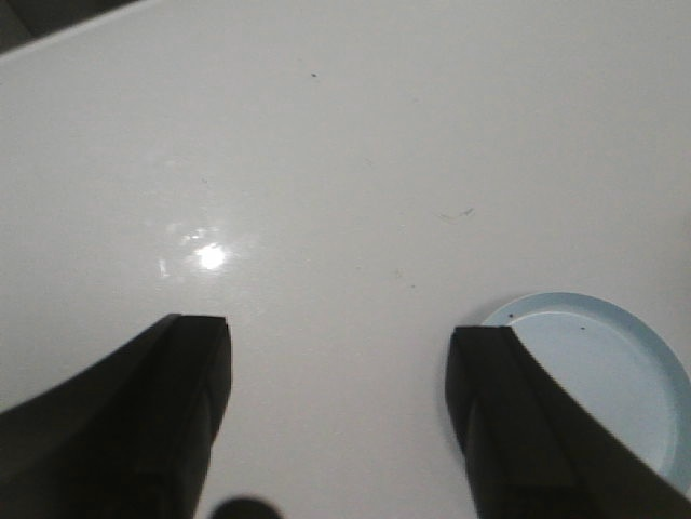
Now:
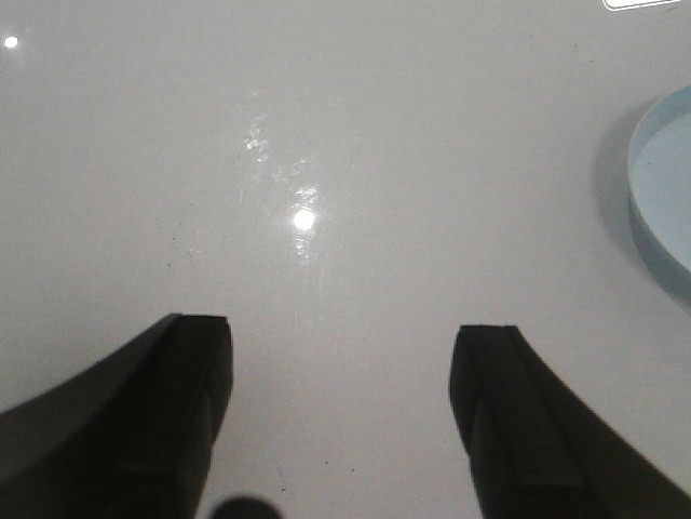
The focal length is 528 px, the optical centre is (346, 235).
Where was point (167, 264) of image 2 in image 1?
out of view
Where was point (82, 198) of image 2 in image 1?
out of view
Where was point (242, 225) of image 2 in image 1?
out of view
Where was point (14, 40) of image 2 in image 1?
out of view
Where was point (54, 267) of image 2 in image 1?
out of view
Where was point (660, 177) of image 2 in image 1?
hidden
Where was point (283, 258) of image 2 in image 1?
out of view
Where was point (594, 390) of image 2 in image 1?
out of view
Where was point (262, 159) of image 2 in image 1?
hidden
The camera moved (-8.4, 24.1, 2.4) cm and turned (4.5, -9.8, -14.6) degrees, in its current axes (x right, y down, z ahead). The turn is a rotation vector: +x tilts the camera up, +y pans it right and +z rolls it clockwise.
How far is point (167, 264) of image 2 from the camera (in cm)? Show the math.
Same point in image 1: out of view, so can't triangulate
Depth ≈ 36.7 cm
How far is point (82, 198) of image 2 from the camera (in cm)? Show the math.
Same point in image 1: out of view, so can't triangulate
Depth ≈ 39.9 cm
